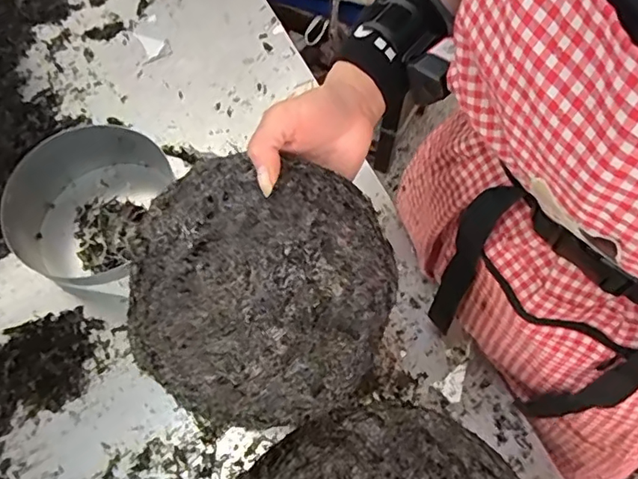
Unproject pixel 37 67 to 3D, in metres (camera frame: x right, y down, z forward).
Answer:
(-0.422, -0.257, 0.812)

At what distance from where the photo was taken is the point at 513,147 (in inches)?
11.56

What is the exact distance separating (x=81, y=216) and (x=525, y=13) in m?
0.617

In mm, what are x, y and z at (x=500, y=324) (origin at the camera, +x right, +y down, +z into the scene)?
(162, 76, 485)

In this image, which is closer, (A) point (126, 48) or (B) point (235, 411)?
(B) point (235, 411)

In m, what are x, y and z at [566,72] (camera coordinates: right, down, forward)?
(0.108, -0.073, 0.238)

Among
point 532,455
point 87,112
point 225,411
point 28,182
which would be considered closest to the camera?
point 225,411

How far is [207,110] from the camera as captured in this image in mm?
777

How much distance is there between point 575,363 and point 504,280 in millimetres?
93

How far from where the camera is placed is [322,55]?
1.223 metres

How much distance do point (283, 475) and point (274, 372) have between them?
76mm

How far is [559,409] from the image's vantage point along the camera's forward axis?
1.705 feet

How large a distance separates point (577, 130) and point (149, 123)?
64.3 cm

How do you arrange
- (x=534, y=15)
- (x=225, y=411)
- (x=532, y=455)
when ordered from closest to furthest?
(x=534, y=15) → (x=225, y=411) → (x=532, y=455)

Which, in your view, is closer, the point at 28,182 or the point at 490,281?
the point at 490,281

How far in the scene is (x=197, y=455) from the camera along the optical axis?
59.6 centimetres

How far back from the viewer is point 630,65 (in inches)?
7.94

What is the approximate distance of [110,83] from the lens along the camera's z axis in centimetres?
79.7

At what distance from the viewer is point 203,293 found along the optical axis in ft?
1.289

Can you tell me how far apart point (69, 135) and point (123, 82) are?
158 mm

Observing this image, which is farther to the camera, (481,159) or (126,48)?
(126,48)

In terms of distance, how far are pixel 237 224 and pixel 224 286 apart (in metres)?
0.046

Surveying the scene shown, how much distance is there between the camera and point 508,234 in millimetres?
429
